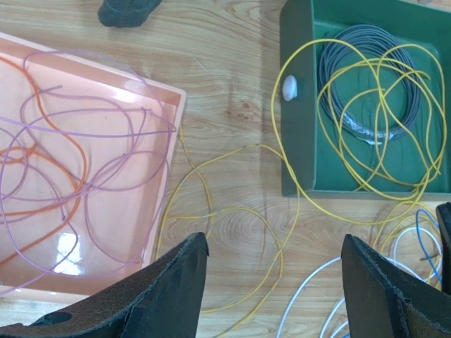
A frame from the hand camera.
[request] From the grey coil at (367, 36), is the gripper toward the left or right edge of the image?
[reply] Left
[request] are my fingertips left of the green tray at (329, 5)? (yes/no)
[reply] Yes
